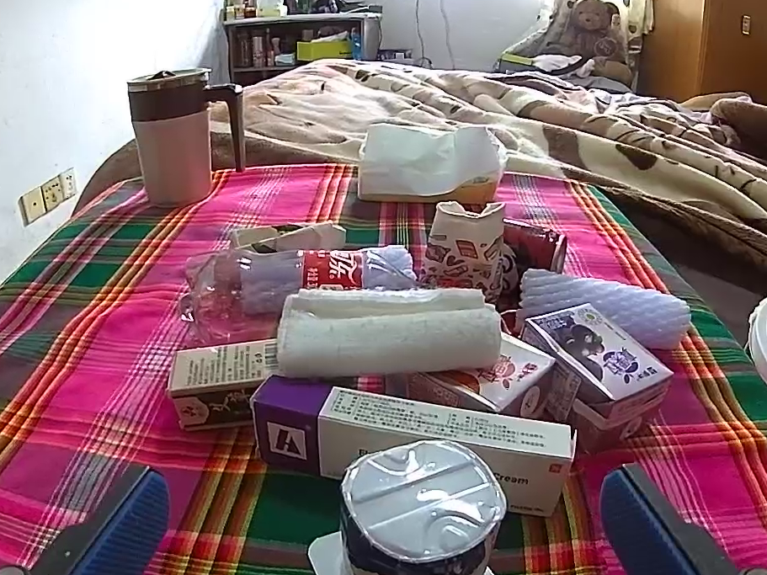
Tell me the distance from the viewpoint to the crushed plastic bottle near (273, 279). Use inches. 10.6 in
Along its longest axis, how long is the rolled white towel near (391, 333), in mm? 101 mm
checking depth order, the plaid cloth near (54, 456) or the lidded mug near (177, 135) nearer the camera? the plaid cloth
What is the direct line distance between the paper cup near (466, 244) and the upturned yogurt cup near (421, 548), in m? 0.196 m
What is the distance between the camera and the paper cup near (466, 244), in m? 0.294 m
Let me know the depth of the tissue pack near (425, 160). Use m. 0.468 m
